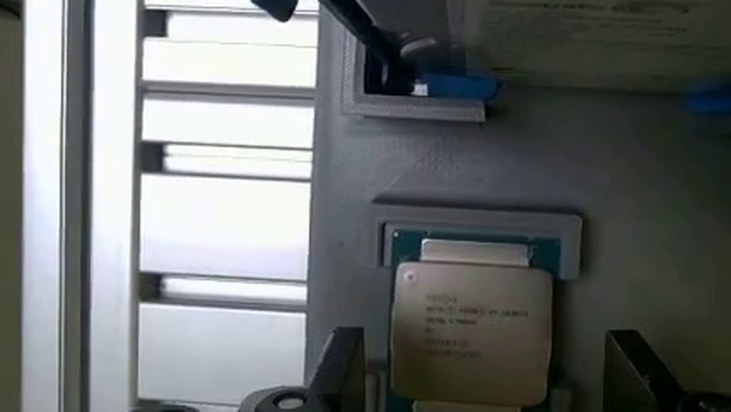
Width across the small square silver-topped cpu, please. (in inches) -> 1.6 inches
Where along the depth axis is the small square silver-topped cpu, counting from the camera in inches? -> 6.8 inches
